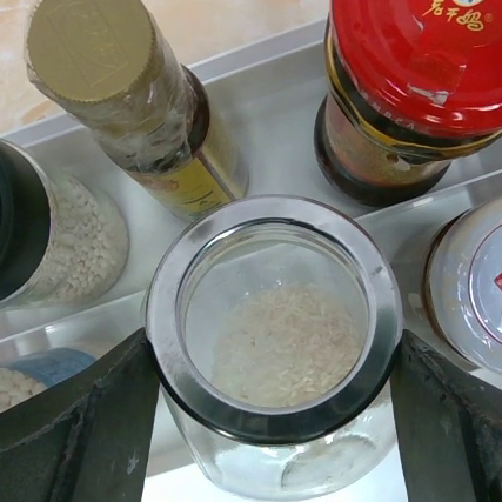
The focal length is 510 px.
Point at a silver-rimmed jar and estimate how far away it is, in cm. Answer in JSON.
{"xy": [275, 307], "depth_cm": 13.8}
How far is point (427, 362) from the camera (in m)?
0.12
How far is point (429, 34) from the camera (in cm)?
12.2
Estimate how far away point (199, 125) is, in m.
0.15
